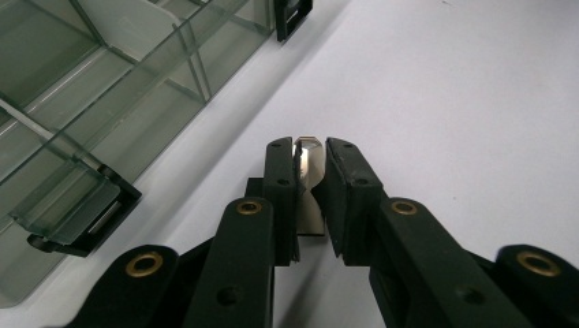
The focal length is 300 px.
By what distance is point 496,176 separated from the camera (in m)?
0.116

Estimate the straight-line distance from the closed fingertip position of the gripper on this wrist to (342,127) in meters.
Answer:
0.025

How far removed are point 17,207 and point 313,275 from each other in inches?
3.28

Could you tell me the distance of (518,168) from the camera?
117mm

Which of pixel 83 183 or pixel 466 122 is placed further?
pixel 466 122

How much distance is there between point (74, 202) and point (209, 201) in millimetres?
42

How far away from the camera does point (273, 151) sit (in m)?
0.089

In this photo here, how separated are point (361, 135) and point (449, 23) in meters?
0.087

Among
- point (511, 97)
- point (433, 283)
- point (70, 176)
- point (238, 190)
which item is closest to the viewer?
point (433, 283)

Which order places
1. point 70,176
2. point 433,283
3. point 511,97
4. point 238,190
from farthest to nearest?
point 511,97 > point 238,190 > point 70,176 > point 433,283

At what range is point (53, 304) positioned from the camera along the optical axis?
9.4 cm

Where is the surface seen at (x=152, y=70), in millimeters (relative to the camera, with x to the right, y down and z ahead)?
(-41, -28, 88)

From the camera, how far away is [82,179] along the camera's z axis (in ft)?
0.259

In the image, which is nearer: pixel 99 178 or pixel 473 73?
pixel 99 178

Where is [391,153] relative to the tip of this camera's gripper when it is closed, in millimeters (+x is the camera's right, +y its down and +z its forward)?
(31, -6, 8)

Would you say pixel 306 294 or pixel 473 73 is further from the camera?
pixel 473 73

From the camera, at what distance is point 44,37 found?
0.141 metres

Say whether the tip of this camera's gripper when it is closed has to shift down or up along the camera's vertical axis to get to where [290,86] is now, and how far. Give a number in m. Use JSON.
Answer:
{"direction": "up", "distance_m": 0.037}

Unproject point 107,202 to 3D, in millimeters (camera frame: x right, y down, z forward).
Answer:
(-54, 11, 87)

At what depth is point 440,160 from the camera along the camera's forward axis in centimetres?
11.9

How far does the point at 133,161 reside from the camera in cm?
10.4

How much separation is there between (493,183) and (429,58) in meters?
0.066

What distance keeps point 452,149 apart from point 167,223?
0.377 ft

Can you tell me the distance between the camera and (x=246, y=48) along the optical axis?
13.1 centimetres

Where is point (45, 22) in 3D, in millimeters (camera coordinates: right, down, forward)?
(-121, -70, 146)

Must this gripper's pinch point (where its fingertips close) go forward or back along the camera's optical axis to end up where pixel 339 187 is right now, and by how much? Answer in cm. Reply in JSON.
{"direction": "back", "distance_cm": 3.4}

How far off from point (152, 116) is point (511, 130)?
0.470ft
